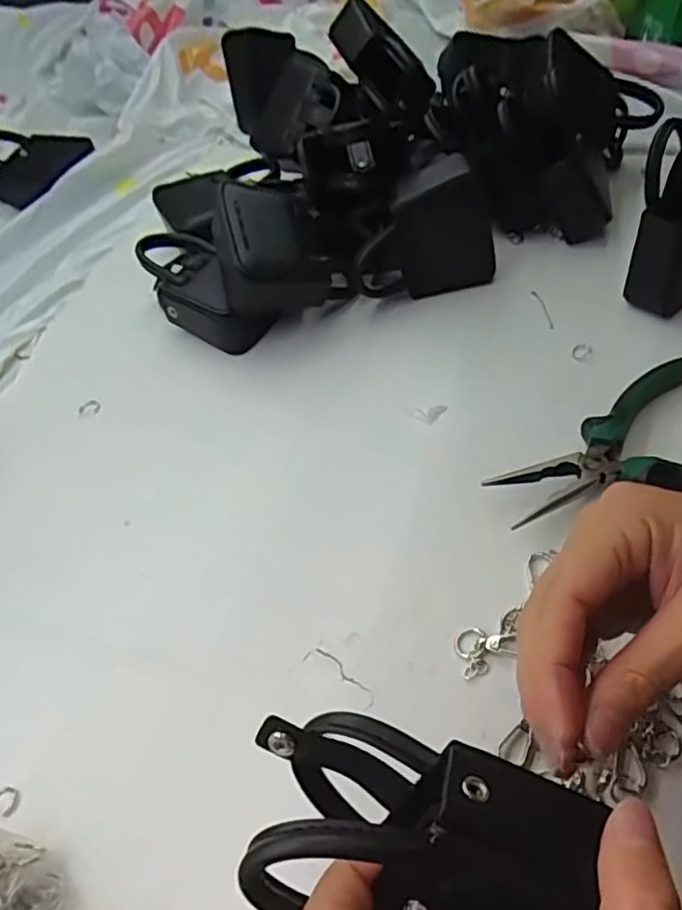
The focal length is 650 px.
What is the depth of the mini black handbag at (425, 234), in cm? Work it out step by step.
Endpoints: (436, 154), (436, 296)
Real size ≈ 9.6 cm
Size in pixels = 296 − 154 = 142 px
Depth = focal length × real size ÷ size in pixels = 650 × 9.6 ÷ 142 = 43.9 cm
